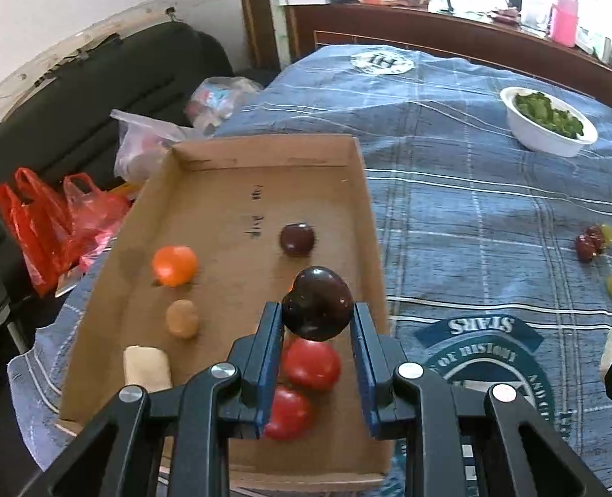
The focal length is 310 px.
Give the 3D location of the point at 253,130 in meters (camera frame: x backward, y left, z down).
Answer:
(-0.357, 0.064, -0.141)

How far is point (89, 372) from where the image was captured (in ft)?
0.567

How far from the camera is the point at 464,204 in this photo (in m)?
0.274

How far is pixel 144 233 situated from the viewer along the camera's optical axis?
0.264m

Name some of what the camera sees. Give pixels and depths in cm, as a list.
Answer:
- cardboard tray [362,190]: 26.1 cm

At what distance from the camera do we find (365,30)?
0.808 meters

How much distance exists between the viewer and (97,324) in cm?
19.3

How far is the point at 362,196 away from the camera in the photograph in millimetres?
259

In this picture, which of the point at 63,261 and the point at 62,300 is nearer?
the point at 62,300

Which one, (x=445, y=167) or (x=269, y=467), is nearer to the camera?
(x=269, y=467)

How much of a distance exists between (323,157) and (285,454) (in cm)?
27.2

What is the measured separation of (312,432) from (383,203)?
0.679 ft

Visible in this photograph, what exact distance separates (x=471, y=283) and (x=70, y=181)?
82.8cm

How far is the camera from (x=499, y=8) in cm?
62.8

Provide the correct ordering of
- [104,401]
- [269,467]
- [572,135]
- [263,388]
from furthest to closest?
[572,135]
[104,401]
[269,467]
[263,388]

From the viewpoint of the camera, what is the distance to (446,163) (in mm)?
314

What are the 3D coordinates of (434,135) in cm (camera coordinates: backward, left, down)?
(-35.3, -16.2, -14.1)

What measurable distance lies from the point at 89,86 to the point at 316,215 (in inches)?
39.74
